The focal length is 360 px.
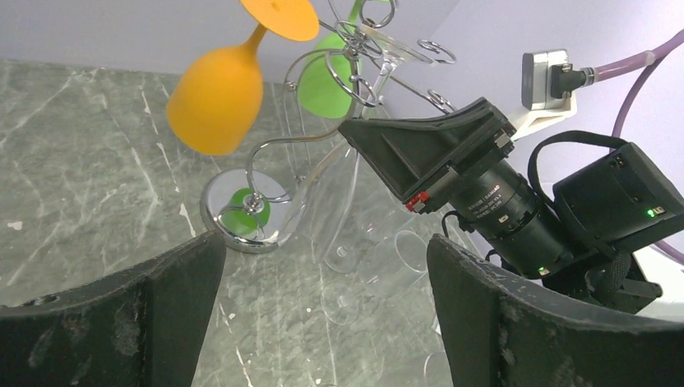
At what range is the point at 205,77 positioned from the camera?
1.043 ft

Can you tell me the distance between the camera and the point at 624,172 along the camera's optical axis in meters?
0.247

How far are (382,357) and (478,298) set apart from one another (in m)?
0.491

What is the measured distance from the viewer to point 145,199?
0.479 metres

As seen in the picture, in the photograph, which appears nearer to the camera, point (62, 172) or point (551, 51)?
point (551, 51)

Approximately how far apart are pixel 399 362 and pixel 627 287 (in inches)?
13.71

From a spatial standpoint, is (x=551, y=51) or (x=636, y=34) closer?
(x=551, y=51)

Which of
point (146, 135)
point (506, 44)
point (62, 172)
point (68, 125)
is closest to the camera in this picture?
point (62, 172)

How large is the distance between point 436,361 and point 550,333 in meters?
0.584

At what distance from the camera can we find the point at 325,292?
54.4 centimetres

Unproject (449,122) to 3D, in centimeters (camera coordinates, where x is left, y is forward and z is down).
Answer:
(-8.3, 27.4, -5.5)

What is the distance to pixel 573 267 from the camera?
287 mm

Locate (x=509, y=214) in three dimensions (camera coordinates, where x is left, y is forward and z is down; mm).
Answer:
(-131, 278, 17)

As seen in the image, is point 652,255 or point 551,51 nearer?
point 551,51

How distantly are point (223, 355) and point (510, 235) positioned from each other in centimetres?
34.8

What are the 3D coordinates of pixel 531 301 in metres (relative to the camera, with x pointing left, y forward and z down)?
(-0.041, 0.076, 0.023)

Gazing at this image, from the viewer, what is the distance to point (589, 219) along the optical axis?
10.43 inches

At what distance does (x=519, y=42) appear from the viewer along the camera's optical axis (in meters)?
0.754

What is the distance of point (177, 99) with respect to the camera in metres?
0.342

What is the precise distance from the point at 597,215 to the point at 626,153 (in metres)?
0.048

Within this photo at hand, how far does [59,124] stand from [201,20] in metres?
0.268

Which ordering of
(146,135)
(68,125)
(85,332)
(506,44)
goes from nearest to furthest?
(85,332), (68,125), (146,135), (506,44)

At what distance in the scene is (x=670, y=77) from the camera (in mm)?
591
